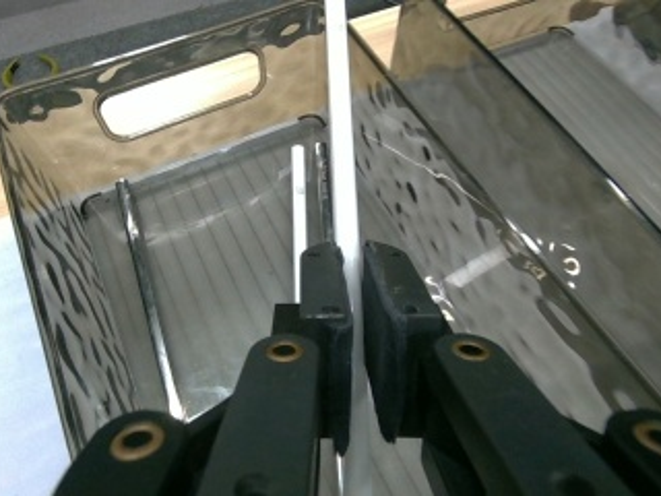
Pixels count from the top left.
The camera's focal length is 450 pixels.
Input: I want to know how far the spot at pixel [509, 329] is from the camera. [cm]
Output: approximately 18 centimetres
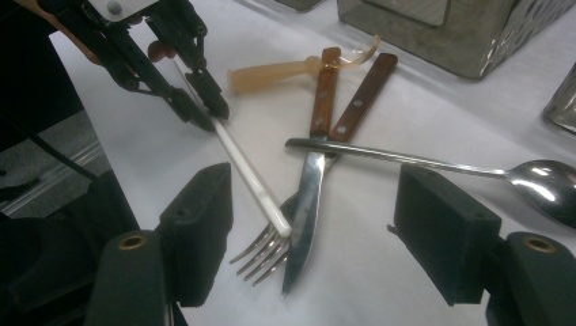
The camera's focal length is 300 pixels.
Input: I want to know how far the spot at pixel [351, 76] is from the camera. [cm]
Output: approximately 25 centimetres
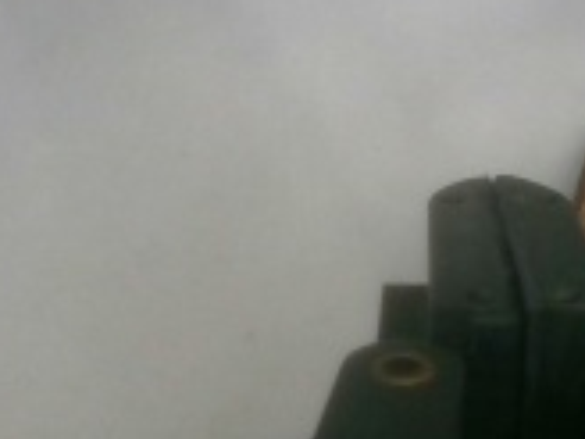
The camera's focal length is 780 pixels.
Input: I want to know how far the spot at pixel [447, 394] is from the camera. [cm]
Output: approximately 7 centimetres
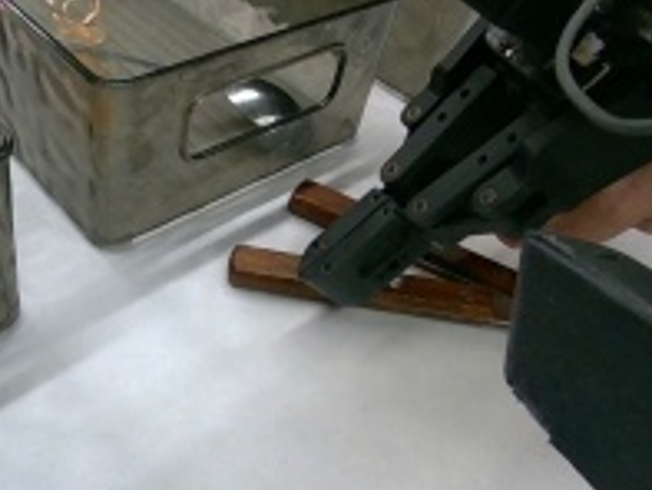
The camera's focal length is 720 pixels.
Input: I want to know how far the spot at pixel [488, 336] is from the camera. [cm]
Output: approximately 28 centimetres
